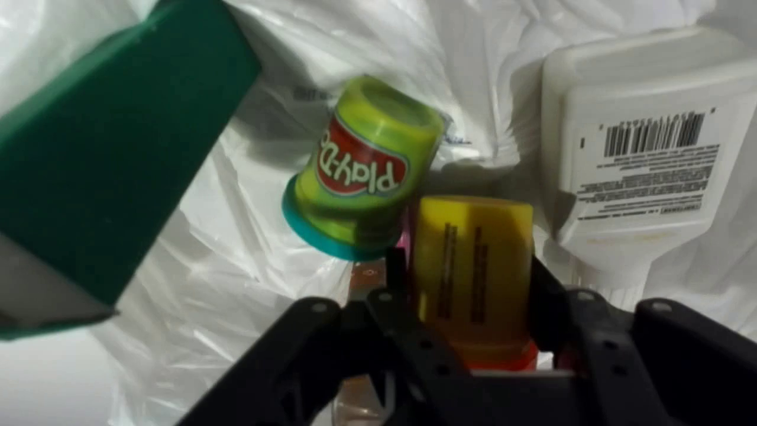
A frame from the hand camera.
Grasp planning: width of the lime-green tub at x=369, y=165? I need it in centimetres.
Somewhere near 4 centimetres.
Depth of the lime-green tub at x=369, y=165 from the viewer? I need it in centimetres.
Close to 14 centimetres.
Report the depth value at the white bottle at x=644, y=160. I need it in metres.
About 0.14 metres.
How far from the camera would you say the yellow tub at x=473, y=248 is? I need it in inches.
5 inches from the camera.
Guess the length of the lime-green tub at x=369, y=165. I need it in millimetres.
I'd put the lime-green tub at x=369, y=165 at 64 millimetres.
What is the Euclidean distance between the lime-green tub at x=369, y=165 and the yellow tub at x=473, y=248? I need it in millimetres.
43 millimetres or so.
